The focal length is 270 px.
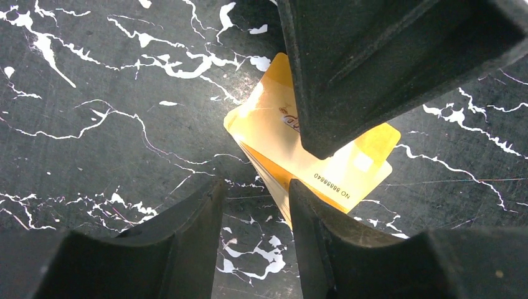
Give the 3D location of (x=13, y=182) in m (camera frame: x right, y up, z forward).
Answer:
(-0.152, -0.019, 0.164)

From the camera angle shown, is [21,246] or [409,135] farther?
[409,135]

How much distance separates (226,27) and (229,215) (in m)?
0.11

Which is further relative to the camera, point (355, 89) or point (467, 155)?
point (467, 155)

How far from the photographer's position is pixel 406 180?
0.17 m

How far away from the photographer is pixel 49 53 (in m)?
0.16

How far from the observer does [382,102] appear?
0.09 m

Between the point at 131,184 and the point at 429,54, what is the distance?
16.3 cm

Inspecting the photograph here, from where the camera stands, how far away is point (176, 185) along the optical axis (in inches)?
6.53

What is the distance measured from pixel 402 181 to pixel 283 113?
0.09m

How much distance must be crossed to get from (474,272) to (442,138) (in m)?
0.16

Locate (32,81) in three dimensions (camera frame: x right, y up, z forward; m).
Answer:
(-0.135, 0.042, 0.159)

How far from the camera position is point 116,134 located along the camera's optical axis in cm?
16.2

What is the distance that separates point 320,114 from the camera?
0.339 ft

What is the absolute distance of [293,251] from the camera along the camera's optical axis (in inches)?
6.74

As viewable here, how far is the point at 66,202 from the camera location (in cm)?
16.6
